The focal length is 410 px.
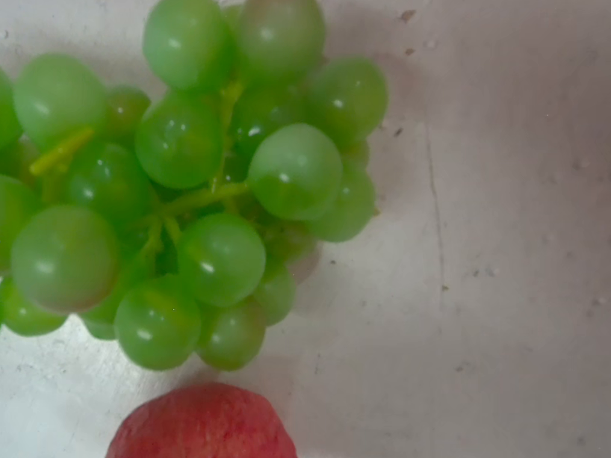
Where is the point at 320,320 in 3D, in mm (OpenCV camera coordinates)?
(4, 27, 130)

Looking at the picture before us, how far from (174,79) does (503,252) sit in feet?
0.341

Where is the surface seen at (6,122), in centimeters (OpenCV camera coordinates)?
(-5.9, -2.0, 7.2)

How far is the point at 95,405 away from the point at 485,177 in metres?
0.141

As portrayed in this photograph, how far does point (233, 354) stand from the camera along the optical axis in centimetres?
8.8

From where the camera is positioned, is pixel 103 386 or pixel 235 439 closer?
pixel 235 439

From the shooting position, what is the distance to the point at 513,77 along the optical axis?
0.442 feet

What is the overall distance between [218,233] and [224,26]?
0.040m

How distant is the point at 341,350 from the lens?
131 millimetres

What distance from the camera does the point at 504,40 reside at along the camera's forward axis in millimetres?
135

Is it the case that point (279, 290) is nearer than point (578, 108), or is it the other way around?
point (279, 290)

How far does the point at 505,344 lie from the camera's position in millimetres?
134

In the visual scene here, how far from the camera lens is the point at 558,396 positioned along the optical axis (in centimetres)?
13.6

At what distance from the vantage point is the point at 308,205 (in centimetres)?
8.5

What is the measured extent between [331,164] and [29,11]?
116 millimetres

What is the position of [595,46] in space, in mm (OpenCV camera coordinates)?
(75, -45, 136)

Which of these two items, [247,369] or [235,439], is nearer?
[235,439]

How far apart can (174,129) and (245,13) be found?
0.025 meters

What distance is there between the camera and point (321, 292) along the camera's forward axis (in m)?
0.130

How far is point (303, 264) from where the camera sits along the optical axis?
130 mm
